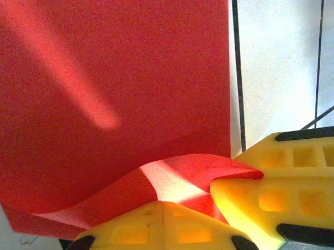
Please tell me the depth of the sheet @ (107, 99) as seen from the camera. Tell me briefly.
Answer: The camera depth at the sheet @ (107, 99) is 7.3 cm.
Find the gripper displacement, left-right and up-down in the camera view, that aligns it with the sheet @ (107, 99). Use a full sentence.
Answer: Aiming the tool tip at the sheet @ (107, 99) without moving forward requires 1.8 cm left and 5.0 cm up.
